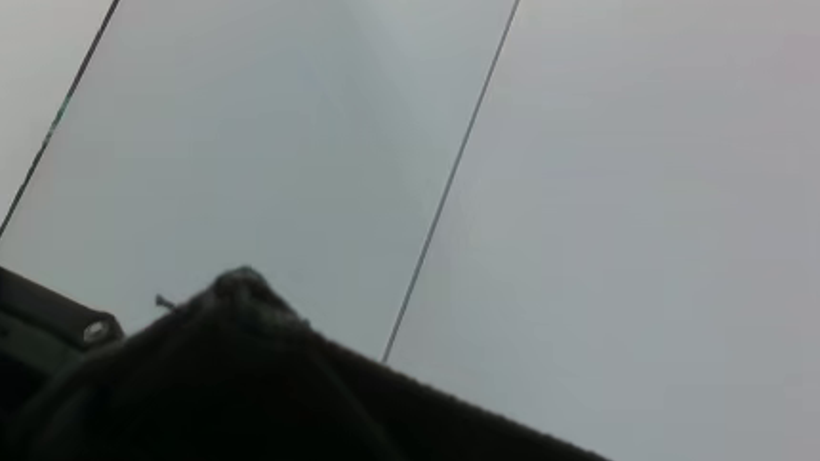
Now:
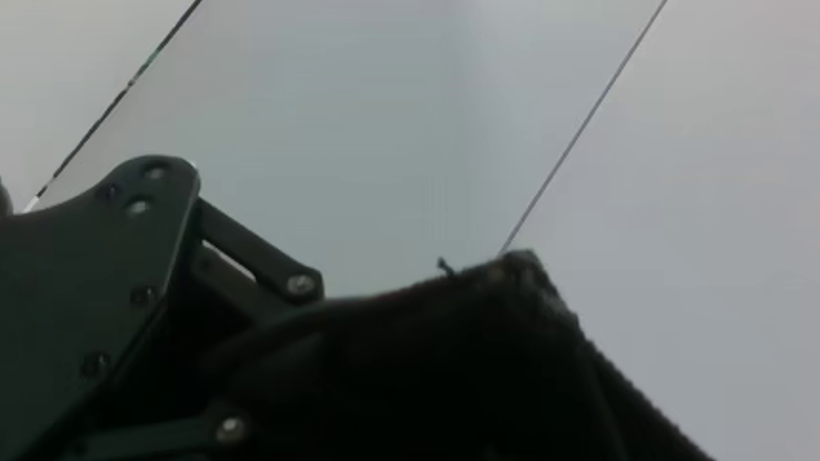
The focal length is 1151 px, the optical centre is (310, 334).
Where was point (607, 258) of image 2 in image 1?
[539, 206]
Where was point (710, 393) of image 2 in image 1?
[665, 317]
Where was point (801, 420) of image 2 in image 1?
[759, 323]
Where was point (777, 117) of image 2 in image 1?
[675, 30]
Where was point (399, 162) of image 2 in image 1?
[320, 158]
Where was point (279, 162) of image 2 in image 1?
[204, 184]
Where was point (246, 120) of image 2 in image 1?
[165, 150]
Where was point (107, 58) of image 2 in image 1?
[16, 119]
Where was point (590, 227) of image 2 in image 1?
[516, 180]
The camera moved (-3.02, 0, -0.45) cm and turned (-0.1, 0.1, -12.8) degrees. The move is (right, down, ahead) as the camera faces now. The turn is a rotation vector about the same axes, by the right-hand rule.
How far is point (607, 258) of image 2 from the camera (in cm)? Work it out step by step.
Match in image 1: (539, 206)
Lens distortion: small
Corrected for the turn = (539, 206) rotated by (0.1, -0.1, 12.8) degrees = (560, 258)
Disparity in x = 560 - 607 = -47 px
Pixels from centre = 560 - 310 = 250 px
Depth = (focal length * move right - pixels from centre * move ahead) / disparity = (1151 * (-3.02) - 250 * (-0.45)) / (-47) = (-3476.02 - (-112.5)) / (-47) = -3363.52 / (-47) = 71.6 cm
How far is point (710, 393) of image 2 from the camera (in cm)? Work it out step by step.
Match in image 1: (665, 317)
Lens distortion: small
Corrected for the turn = (665, 317) rotated by (0.1, -0.1, 12.8) degrees = (658, 394)
Disparity in x = 658 - 710 = -52 px
Pixels from centre = 658 - 310 = 348 px
Depth = (focal length * move right - pixels from centre * move ahead) / disparity = (1151 * (-3.02) - 348 * (-0.45)) / (-52) = (-3476.02 - (-156.6)) / (-52) = -3319.42 / (-52) = 63.8 cm
